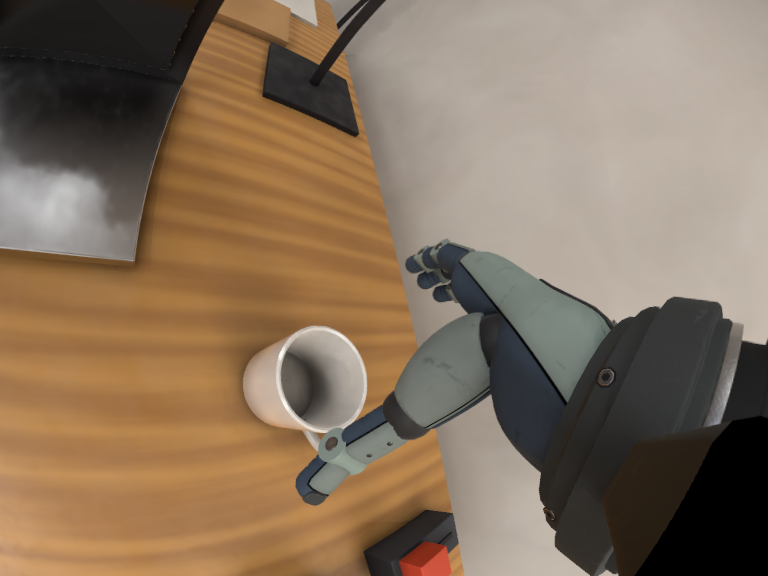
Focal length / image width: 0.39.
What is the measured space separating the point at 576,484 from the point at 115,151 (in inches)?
15.88

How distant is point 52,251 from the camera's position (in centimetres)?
14.1

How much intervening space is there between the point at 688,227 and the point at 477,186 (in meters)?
0.561

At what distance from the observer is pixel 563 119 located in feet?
1.910

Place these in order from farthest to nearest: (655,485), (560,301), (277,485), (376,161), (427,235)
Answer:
(376,161), (427,235), (277,485), (560,301), (655,485)

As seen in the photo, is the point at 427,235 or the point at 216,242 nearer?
the point at 216,242

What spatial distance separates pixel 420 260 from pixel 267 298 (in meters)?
0.209

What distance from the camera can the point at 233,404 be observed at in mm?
247

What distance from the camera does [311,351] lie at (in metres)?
0.293

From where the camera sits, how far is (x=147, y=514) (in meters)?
0.142

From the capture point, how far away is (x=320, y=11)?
75.9cm

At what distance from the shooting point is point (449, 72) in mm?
833

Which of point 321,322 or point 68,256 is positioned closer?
point 68,256

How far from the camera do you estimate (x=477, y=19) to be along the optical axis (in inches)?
29.28

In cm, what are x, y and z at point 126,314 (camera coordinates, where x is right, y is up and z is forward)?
(-23.2, -2.4, 19.7)

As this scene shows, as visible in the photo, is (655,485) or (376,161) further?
(376,161)

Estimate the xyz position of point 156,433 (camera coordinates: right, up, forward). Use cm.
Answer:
(-19.7, -12.6, 18.3)

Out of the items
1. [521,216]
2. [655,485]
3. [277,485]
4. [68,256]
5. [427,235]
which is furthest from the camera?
[427,235]

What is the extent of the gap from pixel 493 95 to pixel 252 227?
0.803m

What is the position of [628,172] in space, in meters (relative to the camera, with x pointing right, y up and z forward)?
(0.554, 0.262, 0.478)

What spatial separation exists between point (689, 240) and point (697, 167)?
175 millimetres

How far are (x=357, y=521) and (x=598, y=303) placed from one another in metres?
0.612

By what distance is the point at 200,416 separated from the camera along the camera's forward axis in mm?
219
